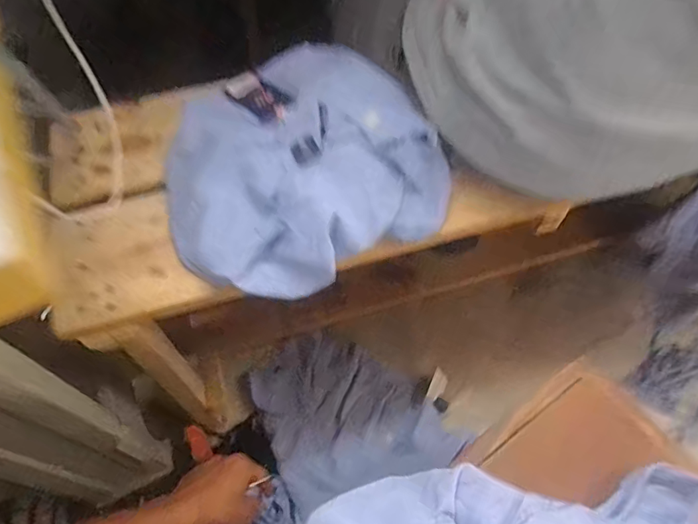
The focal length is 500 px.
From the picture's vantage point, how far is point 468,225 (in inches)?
22.02

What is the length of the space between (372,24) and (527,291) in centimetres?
59.3

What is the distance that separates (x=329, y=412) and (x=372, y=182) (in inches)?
20.03

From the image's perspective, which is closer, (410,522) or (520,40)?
(410,522)

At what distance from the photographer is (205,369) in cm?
86.9

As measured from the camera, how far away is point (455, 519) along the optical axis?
366 mm

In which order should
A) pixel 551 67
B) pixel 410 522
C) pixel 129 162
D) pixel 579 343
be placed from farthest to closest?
pixel 579 343, pixel 129 162, pixel 551 67, pixel 410 522

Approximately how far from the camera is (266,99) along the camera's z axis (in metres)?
0.537

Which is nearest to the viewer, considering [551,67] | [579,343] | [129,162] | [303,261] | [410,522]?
[410,522]

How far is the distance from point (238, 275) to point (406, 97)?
25.6cm

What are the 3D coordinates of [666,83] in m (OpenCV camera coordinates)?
(0.242, -0.136, 0.404)

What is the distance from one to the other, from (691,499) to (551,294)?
0.592m

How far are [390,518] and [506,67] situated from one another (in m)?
0.369

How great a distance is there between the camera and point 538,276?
3.141 feet

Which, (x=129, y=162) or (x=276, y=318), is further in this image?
(x=276, y=318)

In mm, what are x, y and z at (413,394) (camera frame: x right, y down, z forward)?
(111, 232, 891)

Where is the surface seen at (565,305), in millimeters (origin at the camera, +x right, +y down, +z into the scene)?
(401, 81, 970)

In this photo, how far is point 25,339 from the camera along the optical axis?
1.883 feet

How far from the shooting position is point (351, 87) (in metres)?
0.521

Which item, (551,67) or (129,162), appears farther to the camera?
(129,162)

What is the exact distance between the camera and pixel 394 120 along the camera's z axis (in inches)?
20.46

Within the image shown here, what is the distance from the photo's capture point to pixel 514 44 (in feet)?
1.384

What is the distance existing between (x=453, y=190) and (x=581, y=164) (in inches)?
4.76
